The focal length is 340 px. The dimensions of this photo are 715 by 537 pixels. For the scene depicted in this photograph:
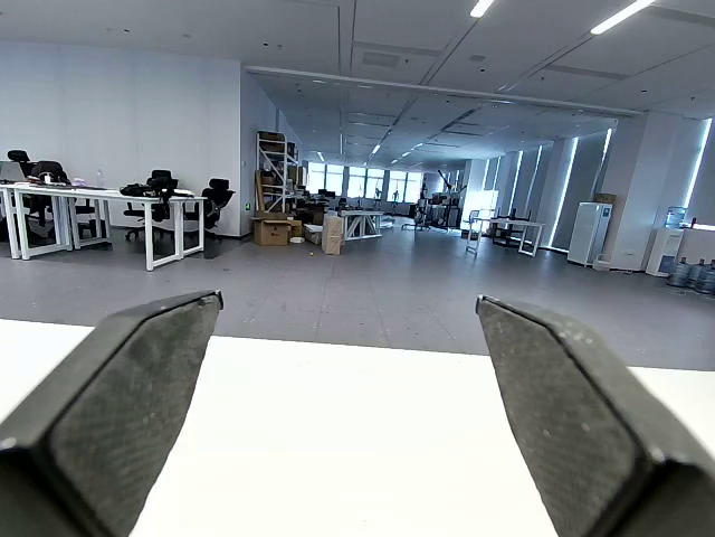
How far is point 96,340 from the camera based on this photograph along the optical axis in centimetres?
6.2

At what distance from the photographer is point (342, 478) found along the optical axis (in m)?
0.25

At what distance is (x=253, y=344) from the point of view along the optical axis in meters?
0.43

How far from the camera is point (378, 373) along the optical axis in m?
0.39

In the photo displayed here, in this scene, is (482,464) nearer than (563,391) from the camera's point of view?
No

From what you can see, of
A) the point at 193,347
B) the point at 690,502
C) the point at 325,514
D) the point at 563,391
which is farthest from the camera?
the point at 325,514

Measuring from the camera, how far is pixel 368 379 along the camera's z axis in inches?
14.68

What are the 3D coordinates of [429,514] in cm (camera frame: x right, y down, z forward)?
(4.8, 15.1, 22.5)

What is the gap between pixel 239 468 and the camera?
0.25 metres

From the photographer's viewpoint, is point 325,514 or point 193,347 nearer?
point 193,347

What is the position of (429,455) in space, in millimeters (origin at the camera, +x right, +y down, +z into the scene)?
(58, 138, 275)

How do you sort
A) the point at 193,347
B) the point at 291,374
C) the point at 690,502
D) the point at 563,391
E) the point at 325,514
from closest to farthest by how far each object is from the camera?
1. the point at 690,502
2. the point at 563,391
3. the point at 193,347
4. the point at 325,514
5. the point at 291,374

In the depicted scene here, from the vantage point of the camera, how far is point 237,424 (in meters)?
0.29

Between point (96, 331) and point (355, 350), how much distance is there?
37.9 centimetres

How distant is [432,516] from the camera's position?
0.22 metres

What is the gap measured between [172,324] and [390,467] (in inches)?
9.25

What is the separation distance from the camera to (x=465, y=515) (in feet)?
0.74

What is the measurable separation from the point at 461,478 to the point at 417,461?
0.03m

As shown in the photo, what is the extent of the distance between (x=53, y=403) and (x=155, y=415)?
0.073 ft

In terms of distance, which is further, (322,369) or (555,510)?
(322,369)

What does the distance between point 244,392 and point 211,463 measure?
0.290 feet

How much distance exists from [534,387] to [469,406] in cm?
30.2

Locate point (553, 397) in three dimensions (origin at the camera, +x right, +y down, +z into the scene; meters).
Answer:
(0.037, 0.021, 0.064)
